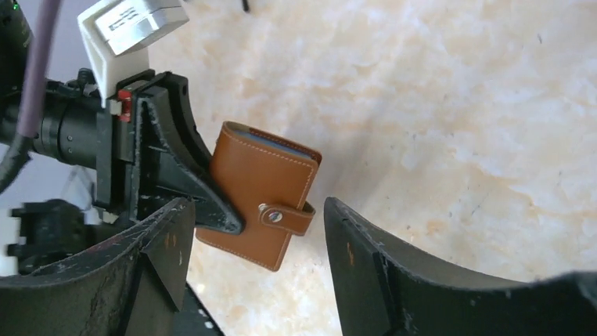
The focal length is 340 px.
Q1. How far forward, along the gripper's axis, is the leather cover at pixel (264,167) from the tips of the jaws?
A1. It's 6.8 centimeters.

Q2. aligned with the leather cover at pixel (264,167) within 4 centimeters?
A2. no

